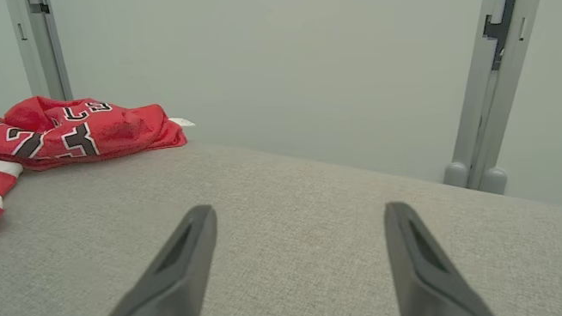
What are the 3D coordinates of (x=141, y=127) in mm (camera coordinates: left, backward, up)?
(177, -540, 38)

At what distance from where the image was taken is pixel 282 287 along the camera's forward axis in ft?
0.981

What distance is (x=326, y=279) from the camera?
307 millimetres

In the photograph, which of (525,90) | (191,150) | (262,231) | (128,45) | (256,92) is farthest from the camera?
(128,45)

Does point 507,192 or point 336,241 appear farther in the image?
point 507,192

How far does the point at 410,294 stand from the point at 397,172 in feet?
2.682

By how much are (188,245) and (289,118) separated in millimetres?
842

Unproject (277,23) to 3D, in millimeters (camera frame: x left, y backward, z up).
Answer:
(8, -858, 266)

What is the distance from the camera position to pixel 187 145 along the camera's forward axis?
58.5 cm

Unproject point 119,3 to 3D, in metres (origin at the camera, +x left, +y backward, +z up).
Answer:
(0.370, -0.991, 0.353)

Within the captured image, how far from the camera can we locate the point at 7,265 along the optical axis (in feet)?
1.094

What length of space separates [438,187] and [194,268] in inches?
16.84

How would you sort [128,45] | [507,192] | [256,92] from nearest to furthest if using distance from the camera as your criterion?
[507,192], [256,92], [128,45]

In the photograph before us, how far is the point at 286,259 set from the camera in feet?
1.077

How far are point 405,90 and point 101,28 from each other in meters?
0.731

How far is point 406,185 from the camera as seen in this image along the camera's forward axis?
0.469 metres

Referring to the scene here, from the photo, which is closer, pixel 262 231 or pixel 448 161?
pixel 262 231

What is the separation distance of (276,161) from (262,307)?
0.259m

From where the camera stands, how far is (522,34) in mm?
697

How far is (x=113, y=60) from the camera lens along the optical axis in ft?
3.481

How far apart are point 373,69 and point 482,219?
482 millimetres

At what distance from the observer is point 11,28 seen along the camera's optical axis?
945mm
